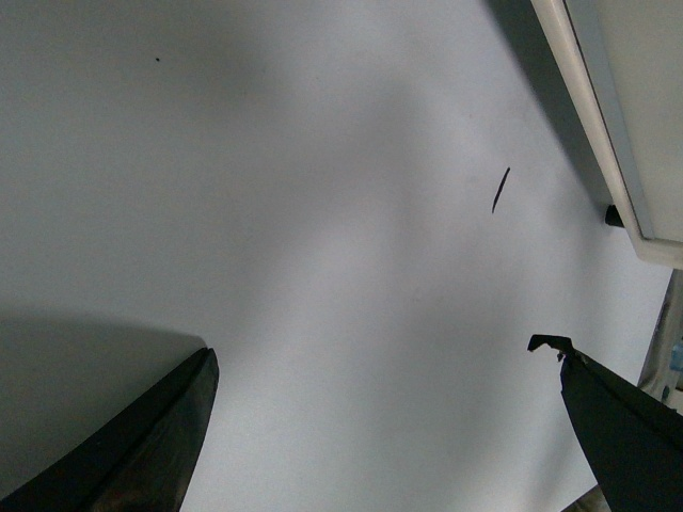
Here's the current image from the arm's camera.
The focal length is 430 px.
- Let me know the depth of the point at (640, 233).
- approximately 0.284 meters
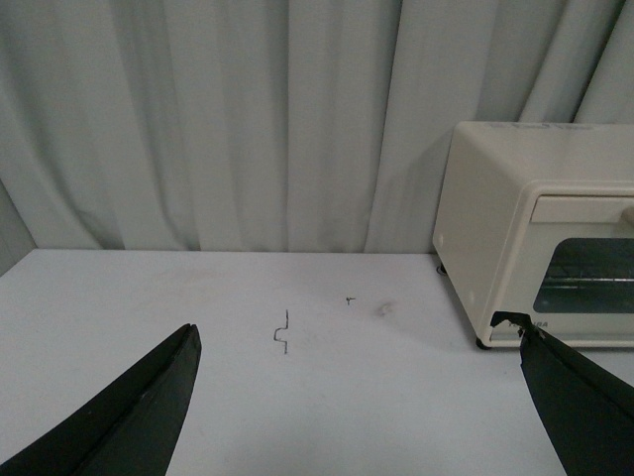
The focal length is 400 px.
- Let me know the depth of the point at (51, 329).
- approximately 0.460 meters
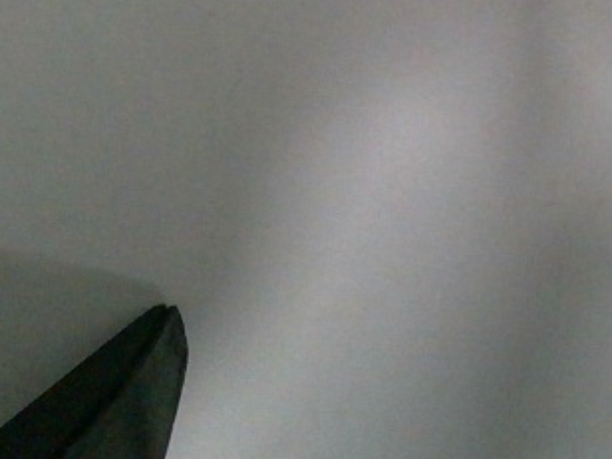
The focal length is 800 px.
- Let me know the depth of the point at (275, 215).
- approximately 0.112 meters
